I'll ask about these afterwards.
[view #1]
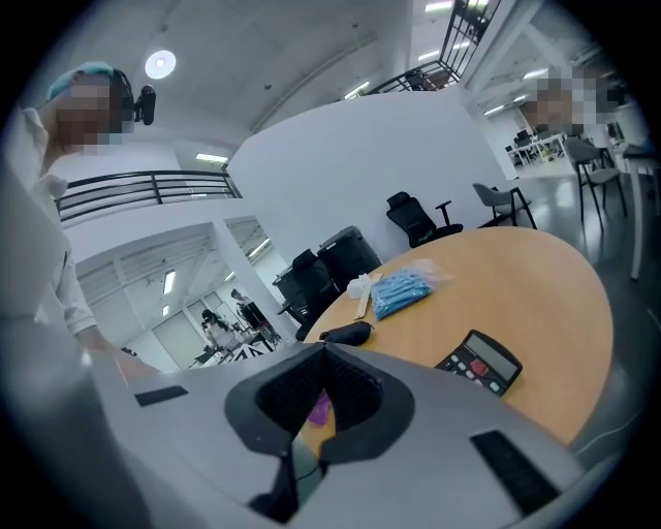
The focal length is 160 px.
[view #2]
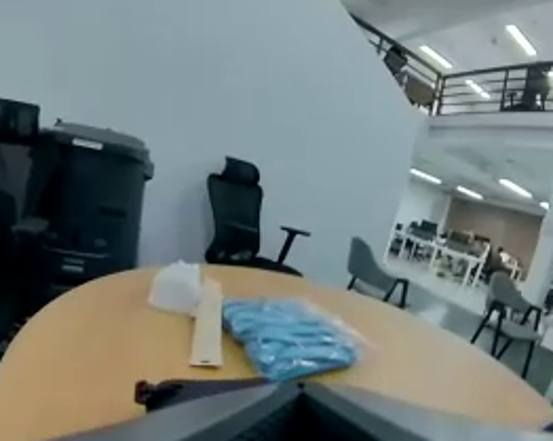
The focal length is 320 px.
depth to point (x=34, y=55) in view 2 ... 1.58 meters
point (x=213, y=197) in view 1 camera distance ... 2.36 meters
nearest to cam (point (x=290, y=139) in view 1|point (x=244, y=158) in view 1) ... point (x=290, y=139) in view 1
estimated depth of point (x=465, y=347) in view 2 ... 0.72 meters
